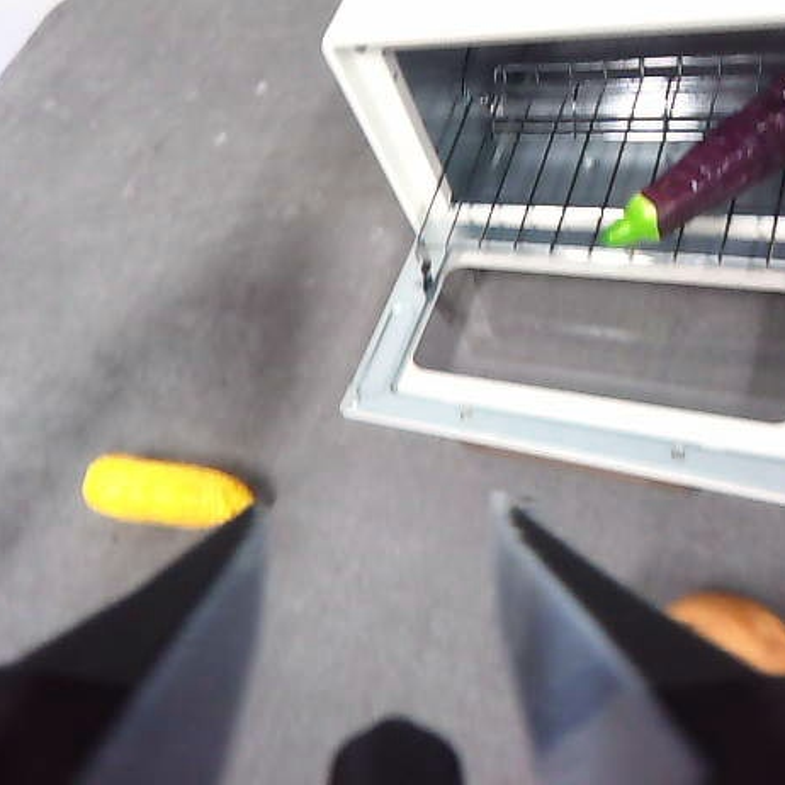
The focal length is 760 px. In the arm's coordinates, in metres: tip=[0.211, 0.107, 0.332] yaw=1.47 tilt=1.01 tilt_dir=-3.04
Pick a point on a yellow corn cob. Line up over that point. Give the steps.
Yellow corn cob: at (131, 488)
Going straight down, the gripper lands at: (569, 775)
Error right in the picture ≈ -0.266 m
Error up in the picture ≈ 0.176 m
Picture right, in the arm's axes = (cos(yaw), sin(yaw)) = (cos(1.47), sin(1.47)) = (0.101, 0.995)
Picture up, in the arm's axes = (-sin(yaw), cos(yaw)) = (-0.995, 0.101)
Move = error right × picture right + error up × picture up = -0.266 × (0.101, 0.995) + 0.176 × (-0.995, 0.101) = (-0.202, -0.247) m
New position = tip + move = (0.211, 0.107) + (-0.202, -0.247) = (0.009, -0.140) m
Distance to move = √((-0.202)² + (-0.247)²) = 0.319 m
Lined up already (within 0.02 m)? 0.319 ≥ 0.02, so no
